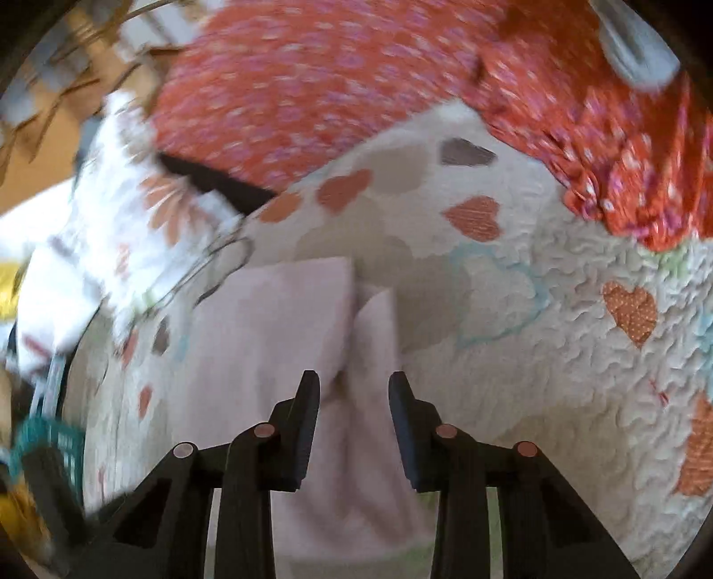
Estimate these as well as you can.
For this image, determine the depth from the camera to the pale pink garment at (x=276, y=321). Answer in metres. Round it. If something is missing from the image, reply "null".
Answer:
0.24
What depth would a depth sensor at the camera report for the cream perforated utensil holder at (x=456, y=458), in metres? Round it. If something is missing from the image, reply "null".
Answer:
null
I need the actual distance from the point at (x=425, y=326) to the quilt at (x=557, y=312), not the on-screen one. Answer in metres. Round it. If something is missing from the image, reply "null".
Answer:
0.11
